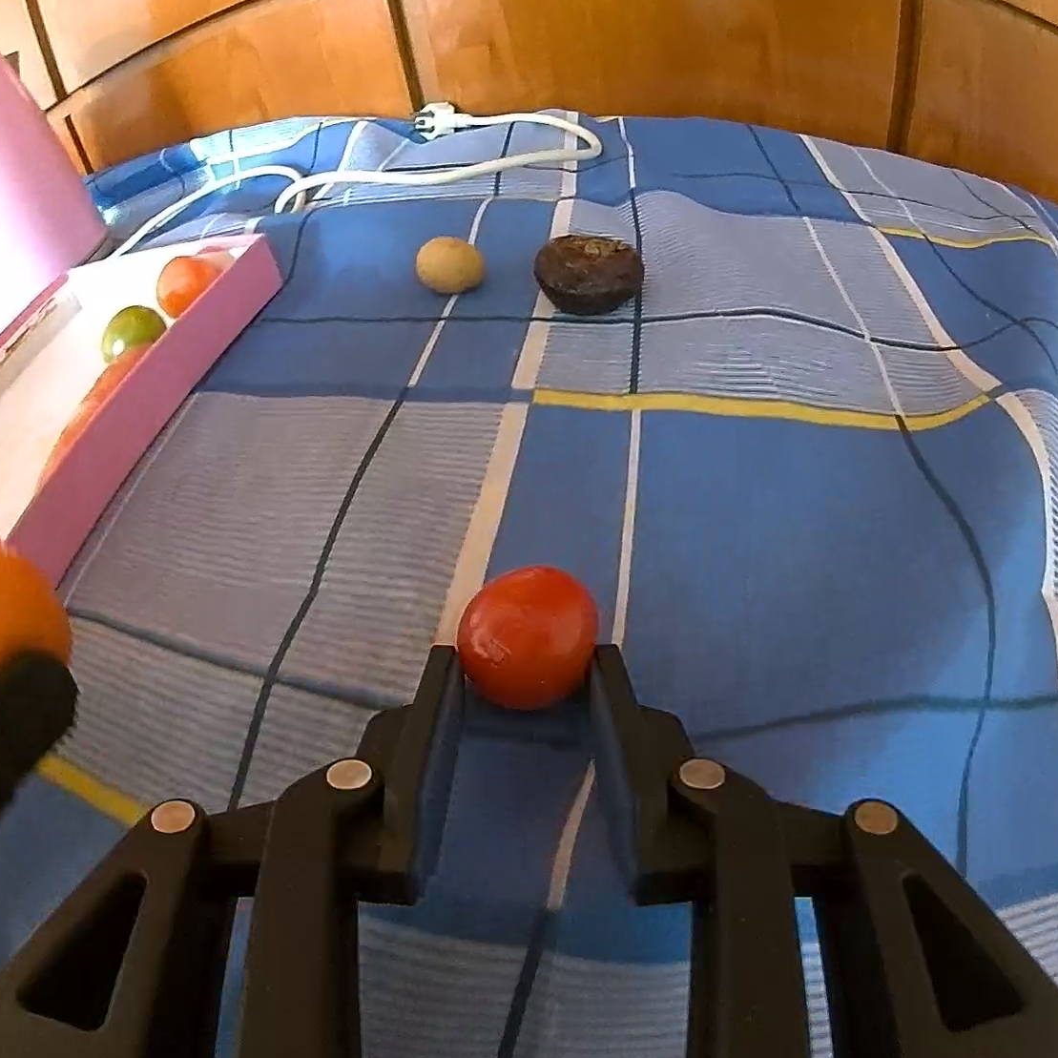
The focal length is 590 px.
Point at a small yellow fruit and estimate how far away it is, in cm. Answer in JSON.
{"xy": [447, 263], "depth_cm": 22.7}
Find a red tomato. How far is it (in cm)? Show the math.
Pixel: (527, 630)
Opposite edges: (527, 568), (527, 709)
Apparent size = 709 - 568 = 141 px
Physical size ~ 2.9 cm
Depth = focal length * physical size / apparent size = 590 * 2.9 / 141 = 12.1 cm
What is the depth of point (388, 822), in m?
0.072
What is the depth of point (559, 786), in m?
0.111
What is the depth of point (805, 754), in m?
0.106
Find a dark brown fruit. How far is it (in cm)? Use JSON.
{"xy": [585, 272], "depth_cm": 20.8}
